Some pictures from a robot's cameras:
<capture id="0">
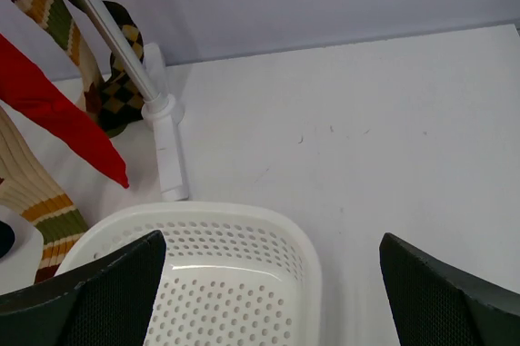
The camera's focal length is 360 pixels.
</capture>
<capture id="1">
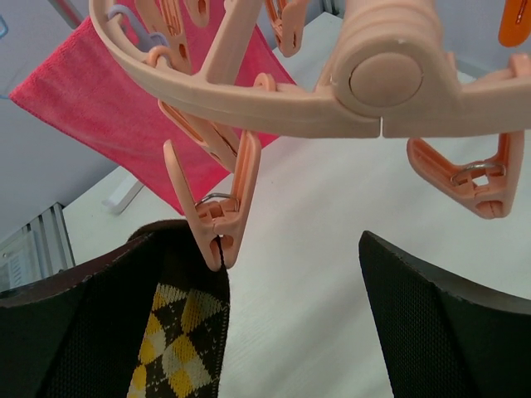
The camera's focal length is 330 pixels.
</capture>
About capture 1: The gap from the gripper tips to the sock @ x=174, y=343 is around 6.1cm.
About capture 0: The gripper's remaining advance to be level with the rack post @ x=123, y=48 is 34.5cm.
